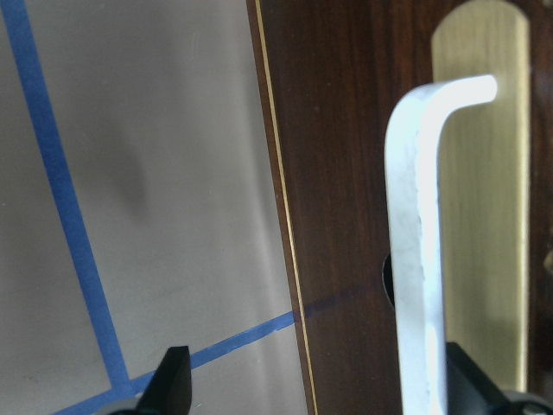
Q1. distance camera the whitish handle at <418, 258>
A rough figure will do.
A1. 11 centimetres

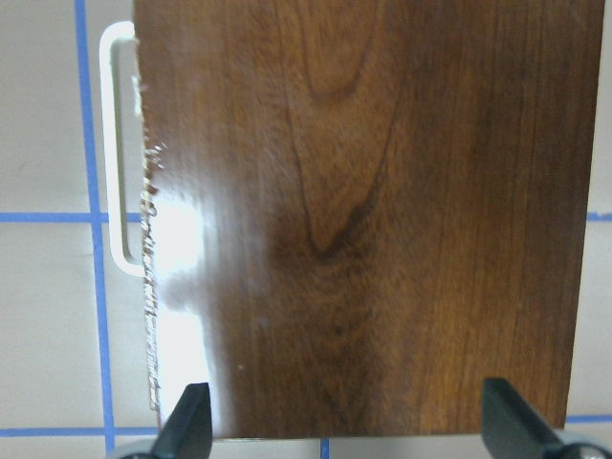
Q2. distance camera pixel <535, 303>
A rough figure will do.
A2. 27 centimetres

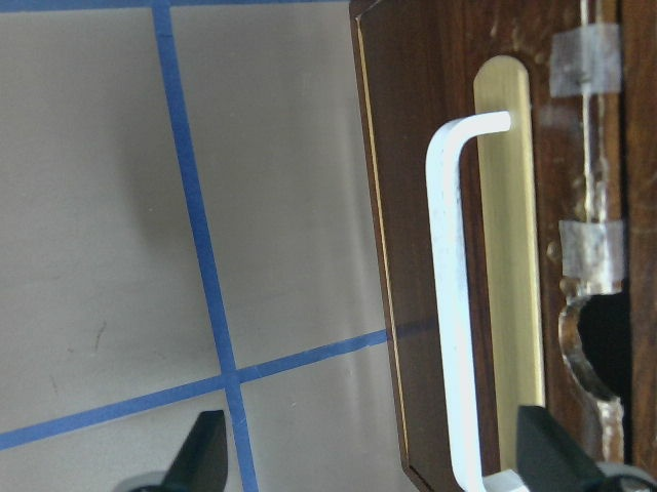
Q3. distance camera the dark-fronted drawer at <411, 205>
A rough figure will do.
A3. 29 centimetres

